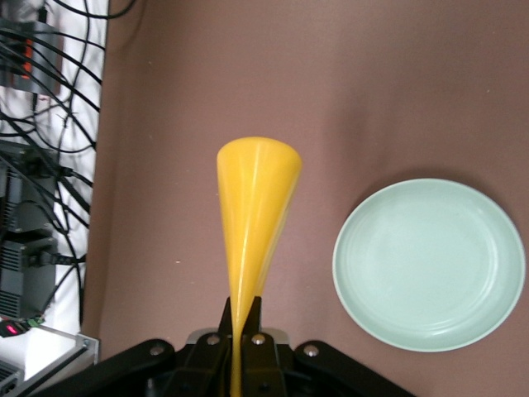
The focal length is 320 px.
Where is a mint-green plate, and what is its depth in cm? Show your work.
Position in the image: (428, 260)
Endpoints: (428, 179), (428, 351)
Apparent size = 351 - 179 = 172 px
Real size: about 19.9 cm
Depth = focal length * real size / apparent size = 320 * 19.9 / 172 = 37.0 cm
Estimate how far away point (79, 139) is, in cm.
47.1
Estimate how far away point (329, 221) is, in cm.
39.9
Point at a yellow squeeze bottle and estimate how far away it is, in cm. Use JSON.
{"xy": [258, 169], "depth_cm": 14.5}
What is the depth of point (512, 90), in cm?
33.7
